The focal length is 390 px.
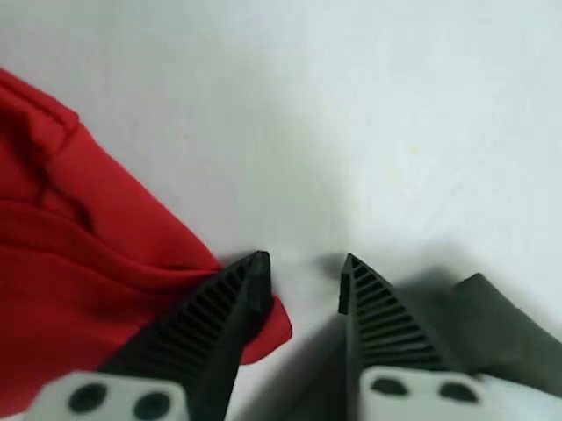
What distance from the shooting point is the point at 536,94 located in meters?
0.119

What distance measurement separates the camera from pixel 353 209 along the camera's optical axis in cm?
11.8

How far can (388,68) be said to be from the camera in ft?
0.362

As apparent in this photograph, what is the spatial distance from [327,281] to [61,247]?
0.076m

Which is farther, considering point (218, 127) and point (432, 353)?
point (218, 127)

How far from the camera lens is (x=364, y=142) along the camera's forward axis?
0.114m

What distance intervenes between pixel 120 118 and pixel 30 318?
62 millimetres

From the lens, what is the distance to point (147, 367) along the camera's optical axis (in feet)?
0.266

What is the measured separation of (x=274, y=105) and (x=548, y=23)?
84 millimetres

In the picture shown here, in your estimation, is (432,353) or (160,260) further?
(160,260)

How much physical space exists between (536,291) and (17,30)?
0.169 m

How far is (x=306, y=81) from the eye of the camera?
4.24 inches

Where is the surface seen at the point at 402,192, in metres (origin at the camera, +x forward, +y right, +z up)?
(0.119, 0.034, 0.006)

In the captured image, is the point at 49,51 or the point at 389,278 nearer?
the point at 49,51

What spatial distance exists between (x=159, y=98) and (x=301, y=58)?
0.039 metres

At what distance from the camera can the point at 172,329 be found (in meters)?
0.093

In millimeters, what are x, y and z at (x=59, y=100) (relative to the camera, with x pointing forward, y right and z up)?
(100, -58, 28)

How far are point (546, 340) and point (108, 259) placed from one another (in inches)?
5.02

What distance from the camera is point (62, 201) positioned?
0.106 meters

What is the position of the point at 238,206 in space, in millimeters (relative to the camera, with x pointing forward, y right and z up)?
(112, -15, 1)

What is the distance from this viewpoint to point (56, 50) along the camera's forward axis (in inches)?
3.82
